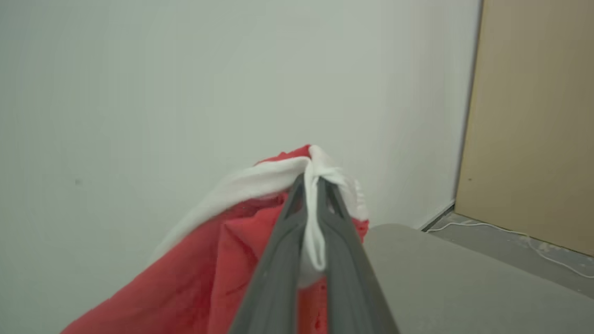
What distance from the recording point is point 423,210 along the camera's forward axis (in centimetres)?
109.6

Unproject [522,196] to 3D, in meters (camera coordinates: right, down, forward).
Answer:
(1.070, 0.143, 1.165)

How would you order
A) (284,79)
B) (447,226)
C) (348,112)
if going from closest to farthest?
(284,79) → (348,112) → (447,226)

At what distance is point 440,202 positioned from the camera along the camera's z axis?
122.4cm

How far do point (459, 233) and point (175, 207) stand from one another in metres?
1.399

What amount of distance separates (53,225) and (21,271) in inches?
2.68

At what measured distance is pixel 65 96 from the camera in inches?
13.13

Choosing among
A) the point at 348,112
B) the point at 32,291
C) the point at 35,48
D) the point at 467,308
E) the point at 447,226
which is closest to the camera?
the point at 35,48

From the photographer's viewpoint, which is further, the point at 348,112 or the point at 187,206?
the point at 348,112

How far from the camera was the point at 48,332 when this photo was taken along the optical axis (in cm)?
36.5

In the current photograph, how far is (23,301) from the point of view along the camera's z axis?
1.120 feet

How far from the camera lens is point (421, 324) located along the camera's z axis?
0.383 m

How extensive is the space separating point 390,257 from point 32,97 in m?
0.640

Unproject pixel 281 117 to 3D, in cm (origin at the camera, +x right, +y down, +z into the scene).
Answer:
(-3.4, -10.7, 54.9)

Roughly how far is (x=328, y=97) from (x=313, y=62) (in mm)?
94

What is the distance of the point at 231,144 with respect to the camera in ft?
1.608

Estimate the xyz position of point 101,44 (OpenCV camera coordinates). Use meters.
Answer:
(-0.268, -0.168, 0.347)

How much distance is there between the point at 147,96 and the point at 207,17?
0.165m

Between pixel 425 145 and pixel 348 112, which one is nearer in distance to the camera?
pixel 348 112

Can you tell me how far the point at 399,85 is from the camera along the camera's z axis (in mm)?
810

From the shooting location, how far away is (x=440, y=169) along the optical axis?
114.6cm

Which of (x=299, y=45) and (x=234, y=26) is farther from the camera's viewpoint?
(x=299, y=45)

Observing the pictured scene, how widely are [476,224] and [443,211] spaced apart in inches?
10.57
